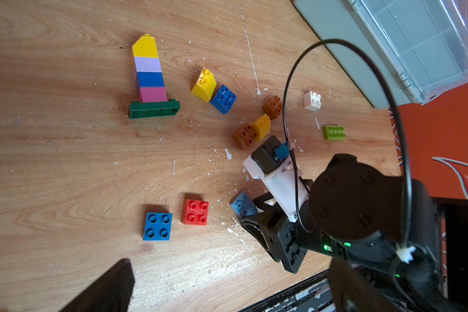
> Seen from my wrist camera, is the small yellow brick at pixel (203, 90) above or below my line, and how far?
33 mm up
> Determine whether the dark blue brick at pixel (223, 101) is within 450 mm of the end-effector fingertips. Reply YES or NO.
YES
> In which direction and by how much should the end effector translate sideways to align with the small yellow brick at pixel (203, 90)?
39 mm to the left
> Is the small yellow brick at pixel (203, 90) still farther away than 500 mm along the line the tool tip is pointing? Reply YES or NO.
NO
